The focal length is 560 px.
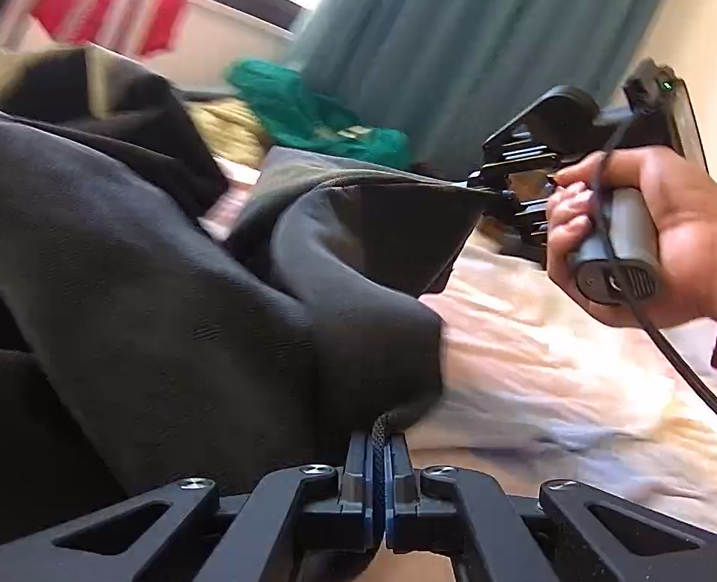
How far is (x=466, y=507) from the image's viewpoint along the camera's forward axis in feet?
0.282

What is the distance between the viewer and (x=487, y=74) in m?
1.919

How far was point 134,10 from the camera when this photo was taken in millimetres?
1089

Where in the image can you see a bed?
(560,360)

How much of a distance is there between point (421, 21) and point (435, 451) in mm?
1744

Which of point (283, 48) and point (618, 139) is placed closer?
point (618, 139)

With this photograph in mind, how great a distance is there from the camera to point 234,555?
0.232ft

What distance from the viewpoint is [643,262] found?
0.268 metres

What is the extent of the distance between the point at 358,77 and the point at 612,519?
1.814 meters

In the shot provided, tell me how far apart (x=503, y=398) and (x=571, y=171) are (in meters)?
0.188

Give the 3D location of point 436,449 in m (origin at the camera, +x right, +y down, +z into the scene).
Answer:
(0.043, 0.088, 0.301)

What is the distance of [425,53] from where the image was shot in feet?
5.853

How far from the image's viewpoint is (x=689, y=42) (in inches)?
72.63

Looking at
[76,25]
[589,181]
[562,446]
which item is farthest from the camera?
[76,25]

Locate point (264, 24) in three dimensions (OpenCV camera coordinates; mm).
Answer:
(-309, -863, 1646)

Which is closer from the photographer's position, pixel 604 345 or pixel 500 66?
pixel 604 345

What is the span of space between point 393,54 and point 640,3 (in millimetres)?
1218

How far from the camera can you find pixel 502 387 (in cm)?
44.2
